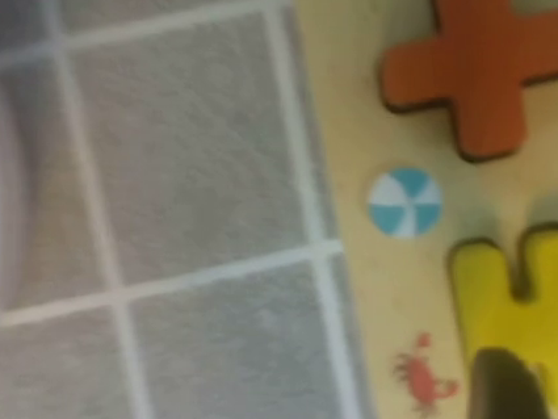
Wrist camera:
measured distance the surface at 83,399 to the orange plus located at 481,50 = 9.8cm
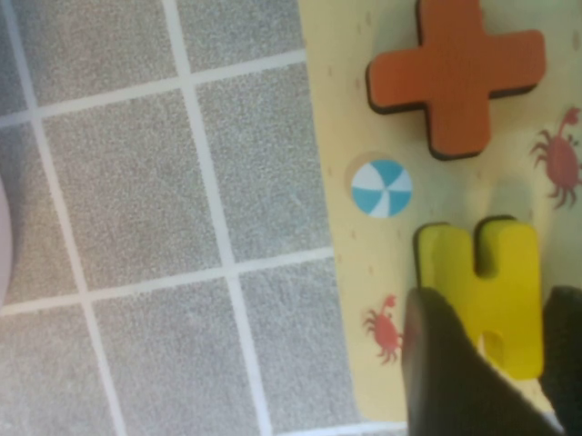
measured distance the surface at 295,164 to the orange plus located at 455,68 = 4.3cm
